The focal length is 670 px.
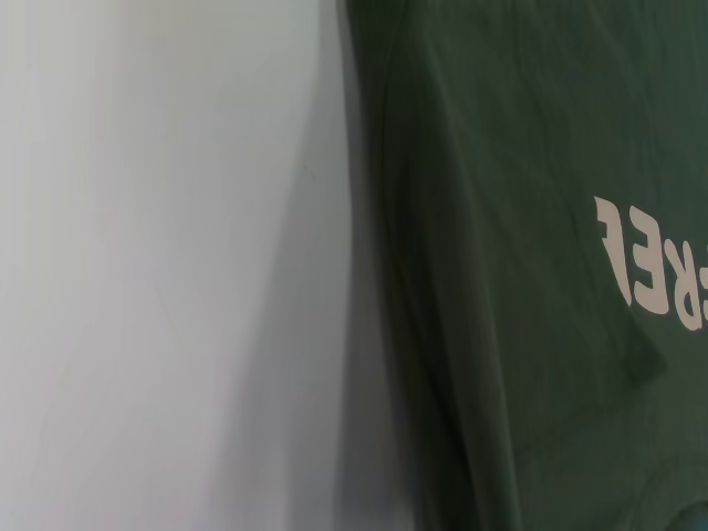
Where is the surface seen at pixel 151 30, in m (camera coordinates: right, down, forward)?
(-0.052, -0.064, 0.180)

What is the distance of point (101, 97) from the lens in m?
0.167

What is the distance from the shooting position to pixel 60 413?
14.7 cm

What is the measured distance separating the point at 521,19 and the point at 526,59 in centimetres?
1.9

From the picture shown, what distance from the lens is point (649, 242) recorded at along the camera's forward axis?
0.345 metres

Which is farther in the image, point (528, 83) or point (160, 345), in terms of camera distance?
point (528, 83)

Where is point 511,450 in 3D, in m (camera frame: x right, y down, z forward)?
(0.056, 0.061, 0.228)

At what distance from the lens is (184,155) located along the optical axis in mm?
180

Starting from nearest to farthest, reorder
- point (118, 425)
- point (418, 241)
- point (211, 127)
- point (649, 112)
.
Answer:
1. point (118, 425)
2. point (211, 127)
3. point (418, 241)
4. point (649, 112)

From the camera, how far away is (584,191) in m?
0.307

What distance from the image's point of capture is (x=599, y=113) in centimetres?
33.3

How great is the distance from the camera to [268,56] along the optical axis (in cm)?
20.5

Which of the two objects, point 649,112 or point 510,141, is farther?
point 649,112

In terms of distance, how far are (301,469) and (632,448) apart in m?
0.169

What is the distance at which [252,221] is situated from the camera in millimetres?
190

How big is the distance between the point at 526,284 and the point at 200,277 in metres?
0.131

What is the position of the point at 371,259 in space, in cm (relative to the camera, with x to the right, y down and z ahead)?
(0.8, -0.3, 21.8)

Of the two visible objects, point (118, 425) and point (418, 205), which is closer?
point (118, 425)

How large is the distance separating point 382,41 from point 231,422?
0.140m

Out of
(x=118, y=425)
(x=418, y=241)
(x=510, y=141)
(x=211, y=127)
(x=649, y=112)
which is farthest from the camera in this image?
(x=649, y=112)

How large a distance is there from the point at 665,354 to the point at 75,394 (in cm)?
27.9

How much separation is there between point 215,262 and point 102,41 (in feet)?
0.203

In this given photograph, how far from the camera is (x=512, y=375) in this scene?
0.781 feet
